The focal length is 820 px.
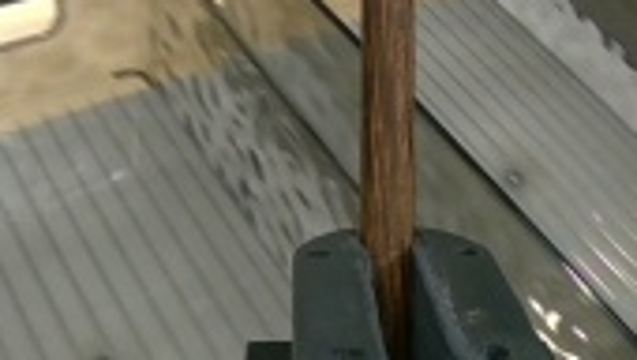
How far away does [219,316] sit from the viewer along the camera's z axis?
0.282 m

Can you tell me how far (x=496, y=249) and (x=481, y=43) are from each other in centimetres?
18.0

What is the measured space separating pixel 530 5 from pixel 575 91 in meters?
0.053

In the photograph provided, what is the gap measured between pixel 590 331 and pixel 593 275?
3.97 inches

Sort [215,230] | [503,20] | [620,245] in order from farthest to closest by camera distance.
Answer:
[503,20] > [620,245] > [215,230]

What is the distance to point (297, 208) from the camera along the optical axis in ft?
0.893

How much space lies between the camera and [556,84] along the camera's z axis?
394mm

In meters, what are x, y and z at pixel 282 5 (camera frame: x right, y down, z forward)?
(-0.013, -0.065, 0.310)

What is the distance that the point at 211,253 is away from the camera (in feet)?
0.981

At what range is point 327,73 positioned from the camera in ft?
0.981

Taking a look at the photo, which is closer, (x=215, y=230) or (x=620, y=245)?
(x=215, y=230)

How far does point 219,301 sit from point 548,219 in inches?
5.61

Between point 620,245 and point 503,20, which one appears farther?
point 503,20

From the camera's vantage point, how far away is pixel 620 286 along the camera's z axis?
0.319 m

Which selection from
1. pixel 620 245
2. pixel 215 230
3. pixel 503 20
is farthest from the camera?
pixel 503 20

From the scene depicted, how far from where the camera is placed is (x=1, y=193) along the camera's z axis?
302 millimetres

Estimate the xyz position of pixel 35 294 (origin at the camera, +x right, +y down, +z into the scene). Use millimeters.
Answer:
(-97, 40, 277)

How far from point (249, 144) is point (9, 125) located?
105 mm

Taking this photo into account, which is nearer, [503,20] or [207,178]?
[207,178]

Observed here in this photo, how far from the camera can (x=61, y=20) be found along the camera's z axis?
0.320 m

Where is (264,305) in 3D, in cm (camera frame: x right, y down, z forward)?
(-1.9, 4.5, 28.8)

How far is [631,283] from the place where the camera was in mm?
322

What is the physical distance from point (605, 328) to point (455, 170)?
0.215ft
